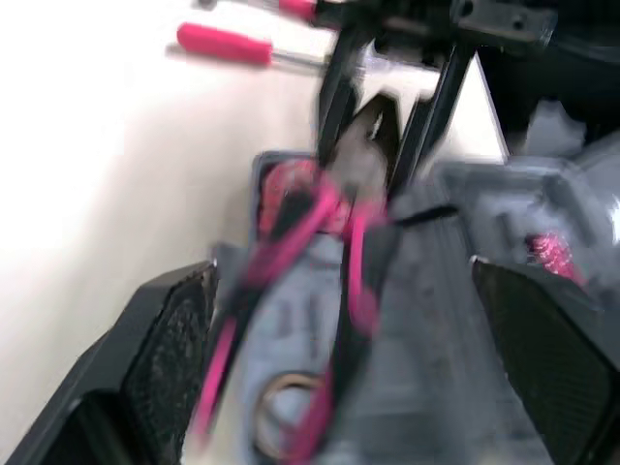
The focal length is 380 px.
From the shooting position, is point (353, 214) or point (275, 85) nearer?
point (353, 214)

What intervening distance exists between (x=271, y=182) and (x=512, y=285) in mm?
188

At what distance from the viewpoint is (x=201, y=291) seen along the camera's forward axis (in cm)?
8.8

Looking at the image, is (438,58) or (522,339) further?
(438,58)

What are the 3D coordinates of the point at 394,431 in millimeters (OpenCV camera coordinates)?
(40, 98, 188)

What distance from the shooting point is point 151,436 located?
0.060 metres

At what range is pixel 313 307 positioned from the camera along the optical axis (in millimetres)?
217

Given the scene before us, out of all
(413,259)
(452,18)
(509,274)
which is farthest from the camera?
(413,259)

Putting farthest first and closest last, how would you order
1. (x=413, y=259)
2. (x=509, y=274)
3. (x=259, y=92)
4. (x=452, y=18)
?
(x=259, y=92) > (x=413, y=259) > (x=452, y=18) > (x=509, y=274)

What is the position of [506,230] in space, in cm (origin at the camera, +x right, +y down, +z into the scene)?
(13.1, -0.2, 25.8)

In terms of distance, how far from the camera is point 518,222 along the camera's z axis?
0.860 ft

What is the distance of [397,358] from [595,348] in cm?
15.3

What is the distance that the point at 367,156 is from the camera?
0.162m

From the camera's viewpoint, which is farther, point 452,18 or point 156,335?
point 452,18

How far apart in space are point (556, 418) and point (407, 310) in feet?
0.482

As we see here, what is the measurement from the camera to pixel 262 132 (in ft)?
0.959

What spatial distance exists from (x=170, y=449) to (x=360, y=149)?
0.131 metres

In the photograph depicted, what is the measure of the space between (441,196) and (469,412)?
0.135 meters

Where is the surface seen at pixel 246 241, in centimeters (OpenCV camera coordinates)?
(-4.1, 0.5, 23.7)

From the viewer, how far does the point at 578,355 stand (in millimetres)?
63

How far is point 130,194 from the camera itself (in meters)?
0.255

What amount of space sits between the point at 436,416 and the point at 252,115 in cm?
24.2

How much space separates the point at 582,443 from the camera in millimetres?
63
